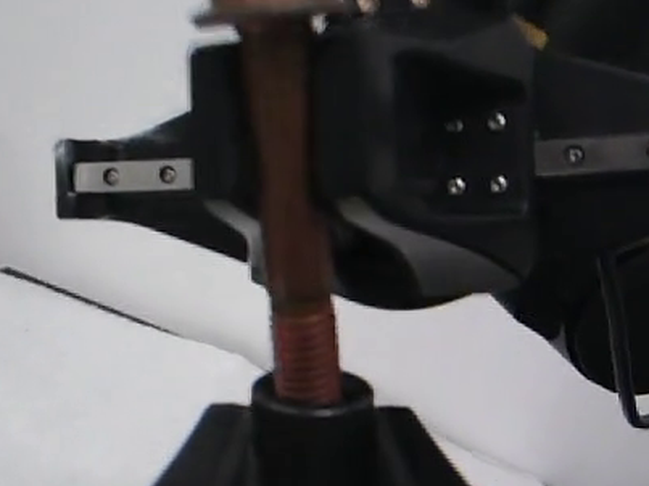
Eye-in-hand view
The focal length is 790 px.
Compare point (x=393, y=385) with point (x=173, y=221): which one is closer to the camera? point (x=173, y=221)
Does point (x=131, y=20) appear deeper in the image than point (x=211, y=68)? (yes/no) yes
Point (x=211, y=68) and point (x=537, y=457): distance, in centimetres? 70.2
